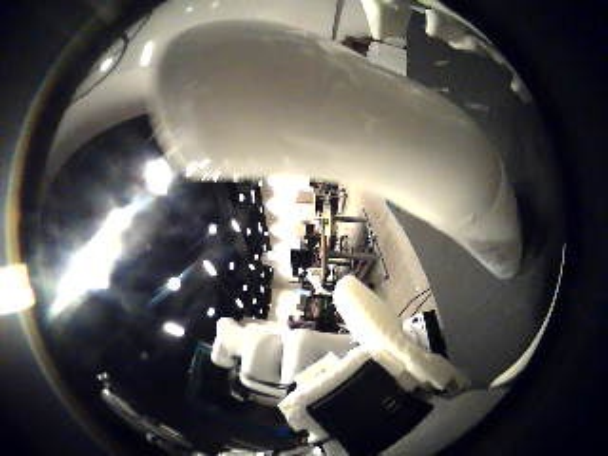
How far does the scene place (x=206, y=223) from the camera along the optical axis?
3.605 meters

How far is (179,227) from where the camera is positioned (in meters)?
2.744

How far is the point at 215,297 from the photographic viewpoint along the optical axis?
392.8cm

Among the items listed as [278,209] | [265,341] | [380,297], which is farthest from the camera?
[278,209]

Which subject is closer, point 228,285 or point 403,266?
point 403,266

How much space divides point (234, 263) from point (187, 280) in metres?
2.143

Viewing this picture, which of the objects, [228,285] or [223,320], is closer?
[223,320]

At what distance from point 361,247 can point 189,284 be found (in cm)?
423.5

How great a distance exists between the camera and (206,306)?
3.467 metres

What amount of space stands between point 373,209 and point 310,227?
3874 millimetres

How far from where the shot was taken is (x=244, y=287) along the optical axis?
5638 millimetres

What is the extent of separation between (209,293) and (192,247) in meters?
1.616

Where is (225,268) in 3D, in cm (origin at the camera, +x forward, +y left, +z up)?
(448.1, 265.1, -152.8)

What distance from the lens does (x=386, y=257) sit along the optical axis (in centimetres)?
164.1

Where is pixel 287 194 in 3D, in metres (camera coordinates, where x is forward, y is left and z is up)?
(6.095, 0.612, 1.284)

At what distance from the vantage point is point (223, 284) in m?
4.333

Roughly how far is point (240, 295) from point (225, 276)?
1.476m

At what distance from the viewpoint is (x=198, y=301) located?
10.521ft

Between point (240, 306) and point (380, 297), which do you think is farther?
point (240, 306)

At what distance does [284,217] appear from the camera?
6.581 m

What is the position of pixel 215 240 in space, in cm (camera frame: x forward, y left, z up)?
(401.4, 266.2, -48.7)

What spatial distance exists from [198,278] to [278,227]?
165.45 inches

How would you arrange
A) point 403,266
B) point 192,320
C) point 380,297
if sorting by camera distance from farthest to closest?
1. point 192,320
2. point 380,297
3. point 403,266
